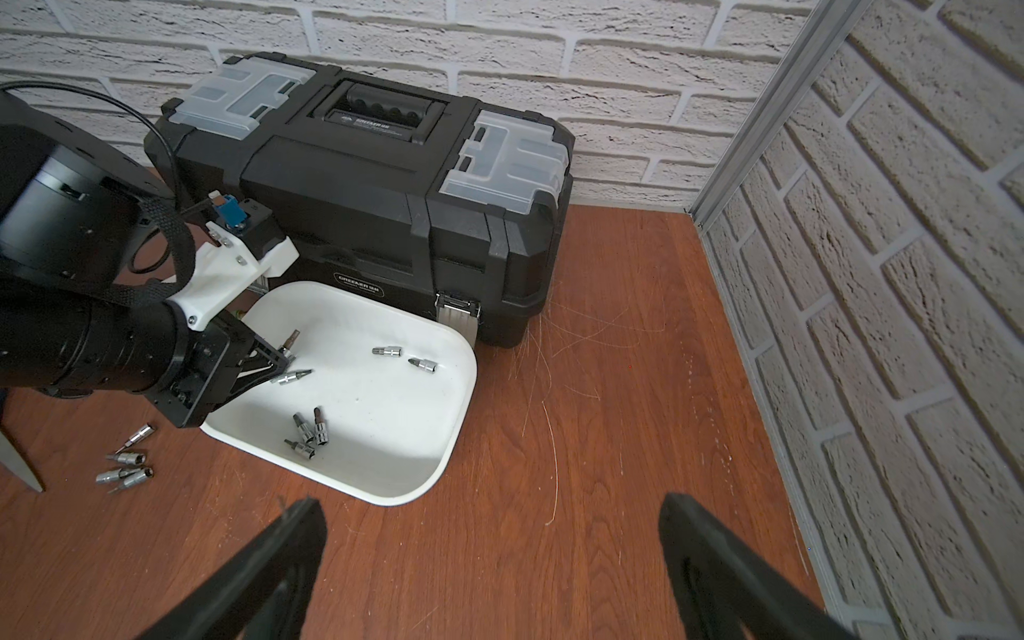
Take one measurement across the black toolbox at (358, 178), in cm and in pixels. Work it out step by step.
True size ≈ 21.8 cm
Edge pixels: (334, 285), (382, 80)
Apparent size = sqrt((382 - 334)^2 + (285 - 80)^2) = 211 px
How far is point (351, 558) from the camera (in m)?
0.321
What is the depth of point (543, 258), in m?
0.311
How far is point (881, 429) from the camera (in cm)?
33.0
